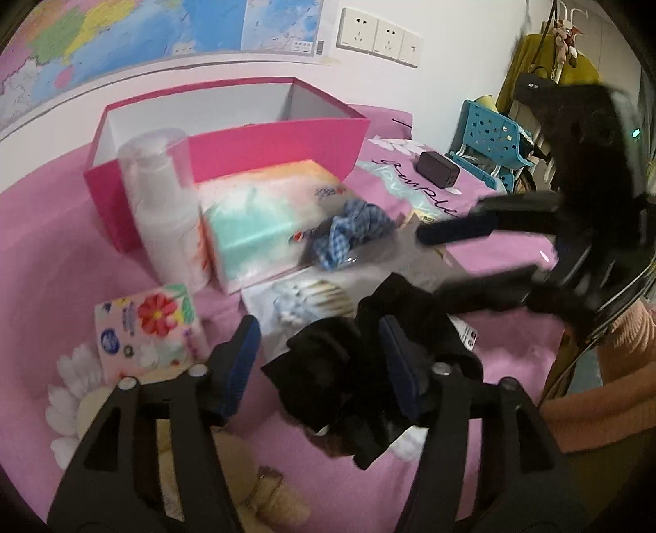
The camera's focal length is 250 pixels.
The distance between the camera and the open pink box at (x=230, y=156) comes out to 0.178 meters.
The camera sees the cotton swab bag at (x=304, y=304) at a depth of 0.155 meters.
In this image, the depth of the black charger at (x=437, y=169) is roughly 0.357 meters.
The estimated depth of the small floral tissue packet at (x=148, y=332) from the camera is 0.114 meters.
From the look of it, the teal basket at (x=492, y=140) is 0.625 meters from the camera.
